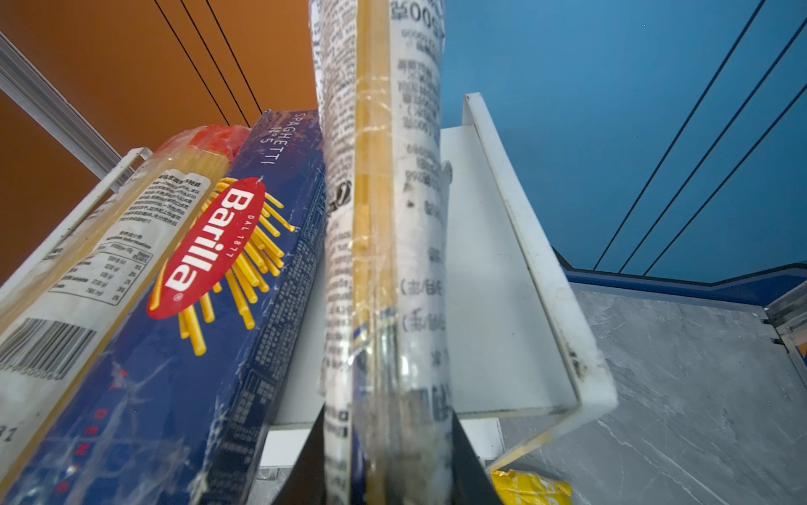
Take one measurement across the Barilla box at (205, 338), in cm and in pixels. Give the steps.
Physical size: about 6.5 cm
Edges: (144, 297), (282, 390)
Size in pixels = sqrt((282 - 144)^2 + (390 - 297)^2) = 166 px
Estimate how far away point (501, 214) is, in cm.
17.1
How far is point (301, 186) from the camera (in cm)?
16.3
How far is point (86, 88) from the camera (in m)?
0.468
